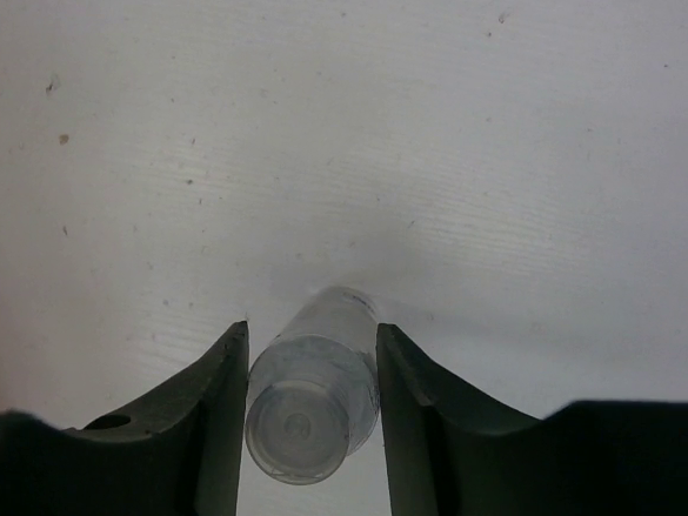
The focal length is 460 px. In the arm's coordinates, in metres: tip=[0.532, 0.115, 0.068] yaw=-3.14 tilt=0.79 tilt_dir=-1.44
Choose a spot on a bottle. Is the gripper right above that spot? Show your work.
Bottle: pixel (313, 399)
Where the gripper would land: (311, 334)
Error right in the picture ≈ 0.005 m
Error up in the picture ≈ -0.010 m
Picture right, in the arm's axes = (cos(yaw), sin(yaw)) = (cos(-3.14), sin(-3.14)) = (-1.000, -0.002)
Picture up, in the arm's axes = (-sin(yaw), cos(yaw)) = (0.002, -1.000)
Move = error right · picture right + error up · picture up = 0.005 · (-1.000, -0.002) + (-0.010) · (0.002, -1.000) = (-0.005, 0.010) m
Goal = tip + move = (0.532, 0.115) + (-0.005, 0.010) = (0.527, 0.125) m
Length of the move = √((-0.005)² + 0.010²) = 0.011 m
Lined up (within 0.02 m)? 0.011 < 0.02, so yes
